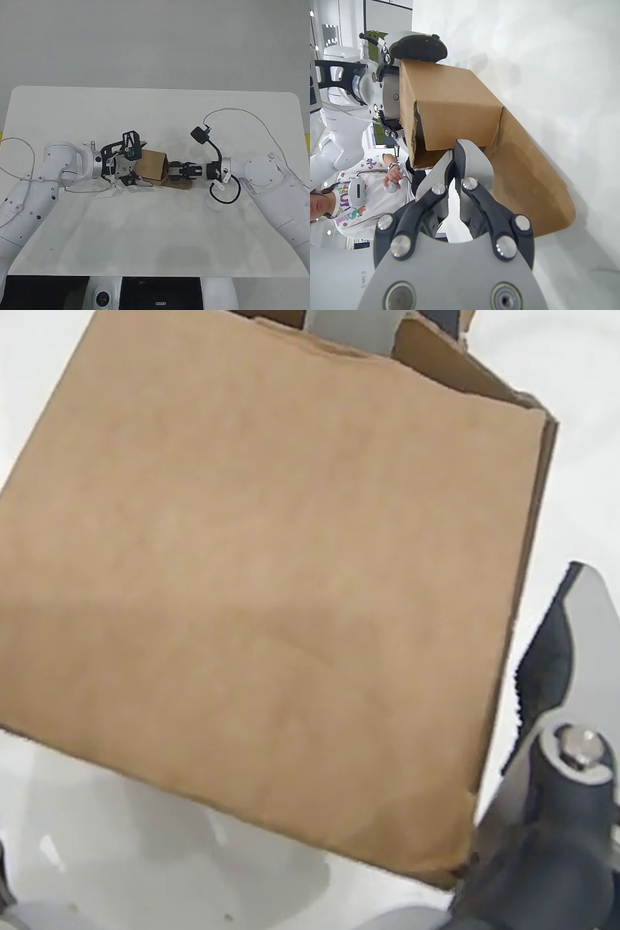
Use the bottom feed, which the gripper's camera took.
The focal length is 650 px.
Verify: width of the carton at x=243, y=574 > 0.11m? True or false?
false
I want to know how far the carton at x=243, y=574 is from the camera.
9.2cm
